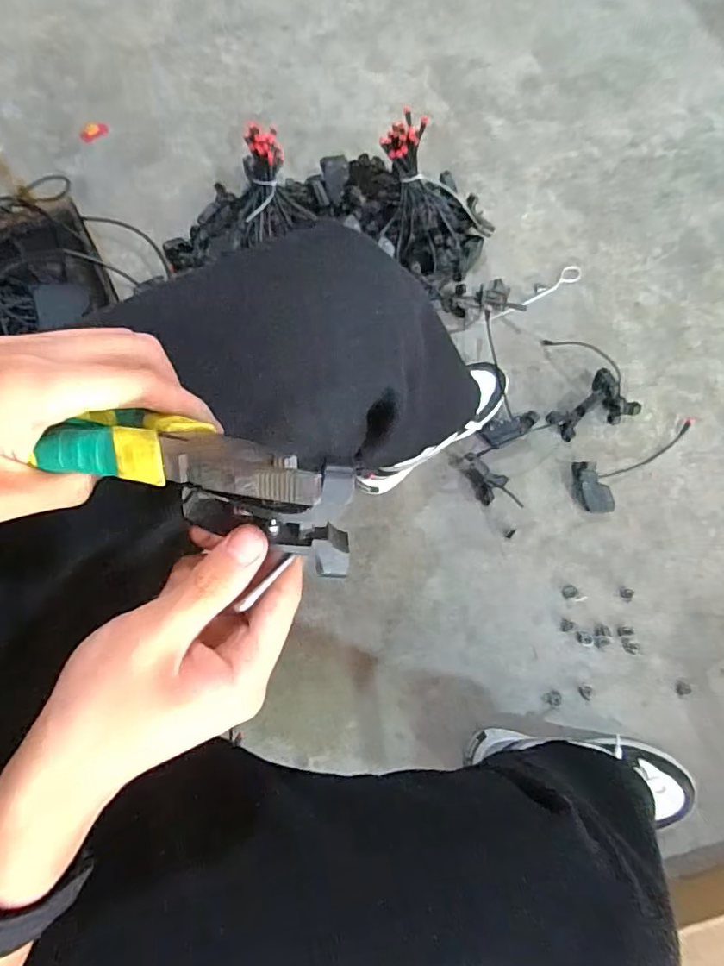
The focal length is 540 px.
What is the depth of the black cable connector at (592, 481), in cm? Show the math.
Edges: (570, 470), (693, 424)
Real span ~ 18.8 cm
Span in the image = sqrt((693 - 570)**2 + (470 - 424)**2) = 131 px
Depth = focal length * real span / span in the image = 540 * 18.8 / 131 = 77.5 cm
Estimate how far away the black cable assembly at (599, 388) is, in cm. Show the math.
Edges: (568, 341), (568, 443)
Real span ~ 15.4 cm
Span in the image = 443 - 341 = 102 px
Depth = focal length * real span / span in the image = 540 * 15.4 / 102 = 81.5 cm
